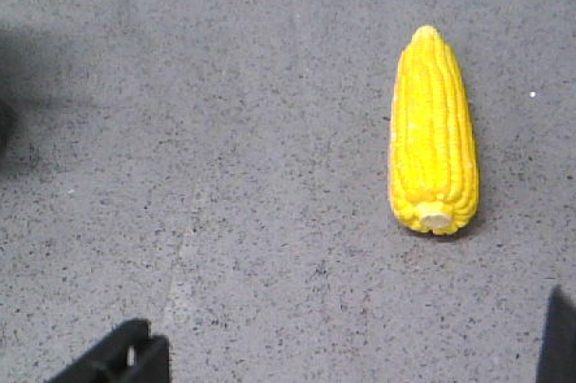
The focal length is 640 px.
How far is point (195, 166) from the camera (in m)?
0.421
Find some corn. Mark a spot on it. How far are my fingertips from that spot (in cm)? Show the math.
Where the fingertips would meet: at (354, 360), depth ≈ 11.7 cm
Corn: at (433, 161), depth ≈ 35.6 cm
Ahead = object depth - fingertip depth = 35.6 - 11.7 = 23.9 cm
Right of the fingertips ≈ 5.0 cm
Down from the fingertips ≈ -4.5 cm
Straight-line distance = √(ahead² + right² + down²) = √(23.9² + 5.0² + (-4.5)²) = 24.8 cm
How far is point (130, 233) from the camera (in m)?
0.386
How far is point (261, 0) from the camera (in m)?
0.550
